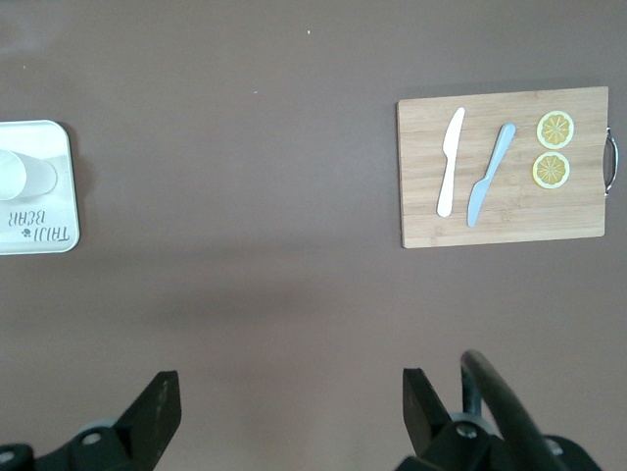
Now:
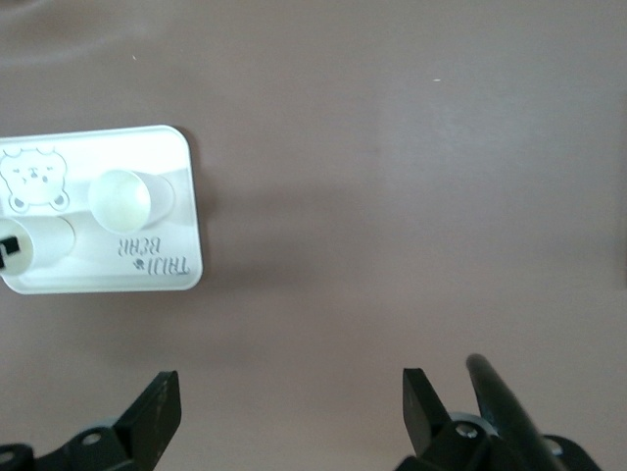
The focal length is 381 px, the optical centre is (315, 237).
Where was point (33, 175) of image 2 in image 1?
out of view
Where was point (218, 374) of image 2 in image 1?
[93, 325]
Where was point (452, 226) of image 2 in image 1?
[270, 201]
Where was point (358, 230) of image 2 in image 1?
[201, 204]
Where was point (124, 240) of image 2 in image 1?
[14, 213]
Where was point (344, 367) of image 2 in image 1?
[194, 315]
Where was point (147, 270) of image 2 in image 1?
[33, 237]
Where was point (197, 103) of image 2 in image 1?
[76, 104]
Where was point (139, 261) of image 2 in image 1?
[26, 230]
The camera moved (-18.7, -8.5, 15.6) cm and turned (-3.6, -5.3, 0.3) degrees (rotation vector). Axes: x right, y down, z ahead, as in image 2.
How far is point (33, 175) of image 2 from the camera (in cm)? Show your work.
In image 1: out of view, so can't triangulate
Depth ≈ 52.8 cm
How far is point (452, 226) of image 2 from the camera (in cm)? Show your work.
In image 1: (270, 201)
Lens distortion: small
Without the rotation = (270, 201) rotated by (3.6, 5.3, -0.3) degrees = (305, 177)
Parallax in x = 305 − 452 = -147 px
Pixels from centre = 305 − 315 = -10 px
Depth = (focal length × move right − pixels from centre × move ahead) ÷ parallax = (381 × (-18.7) − (-10) × 15.6) ÷ (-147) = (-7124.7 − (-156)) ÷ (-147) = -6968.7 ÷ (-147) = 47.4 cm
